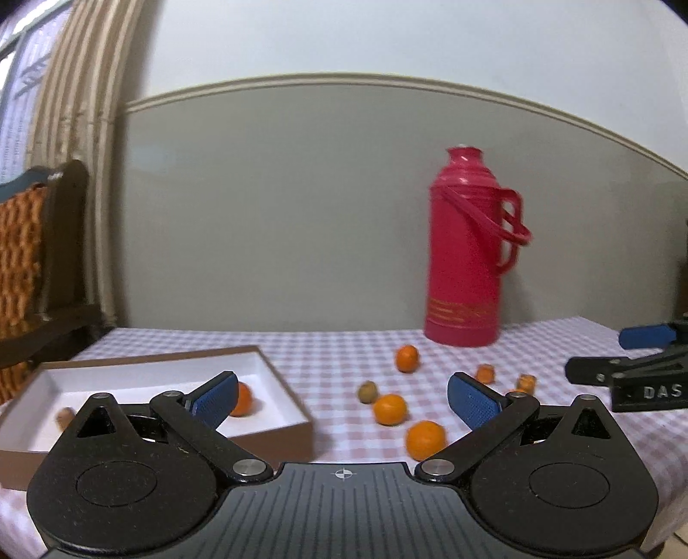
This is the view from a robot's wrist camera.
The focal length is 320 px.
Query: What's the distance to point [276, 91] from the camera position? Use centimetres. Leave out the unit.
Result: 58.0
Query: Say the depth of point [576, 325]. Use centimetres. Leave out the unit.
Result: 62.4
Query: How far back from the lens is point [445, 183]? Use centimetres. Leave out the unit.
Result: 51.5
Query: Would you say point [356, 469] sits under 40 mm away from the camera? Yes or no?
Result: no
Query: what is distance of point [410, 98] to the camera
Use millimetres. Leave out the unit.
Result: 596
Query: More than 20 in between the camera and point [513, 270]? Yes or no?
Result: yes
